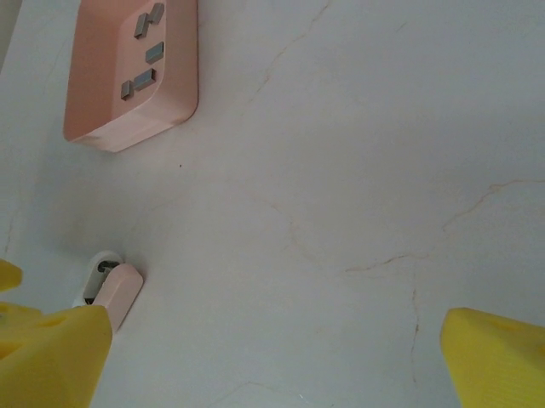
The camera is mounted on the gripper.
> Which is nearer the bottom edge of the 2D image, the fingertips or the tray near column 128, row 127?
The fingertips are nearer the bottom of the 2D image than the tray near column 128, row 127.
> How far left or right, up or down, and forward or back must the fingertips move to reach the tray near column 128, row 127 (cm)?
Travel 12.1 centimeters to the left, 0.5 centimeters up and 20.3 centimeters forward.
